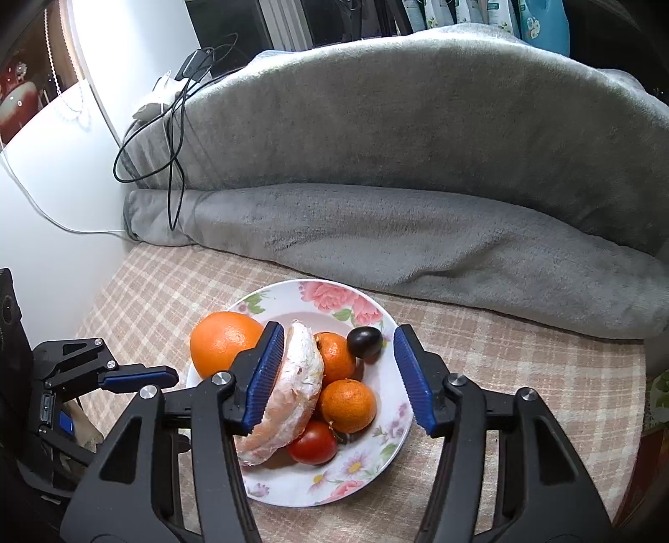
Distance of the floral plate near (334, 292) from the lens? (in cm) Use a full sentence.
The range from the camera to the floral plate near (334, 292) is 20.7 cm.
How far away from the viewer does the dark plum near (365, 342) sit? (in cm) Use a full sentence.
From where the picture was taken, the dark plum near (365, 342) is about 16.3 cm away.
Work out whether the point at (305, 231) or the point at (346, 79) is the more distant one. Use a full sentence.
Between the point at (305, 231) and the point at (346, 79), the greater distance from the camera belongs to the point at (305, 231).
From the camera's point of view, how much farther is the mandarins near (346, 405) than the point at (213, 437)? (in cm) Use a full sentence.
Taking the point at (213, 437) as the reference, the mandarins near (346, 405) are farther away by 8.4 cm.
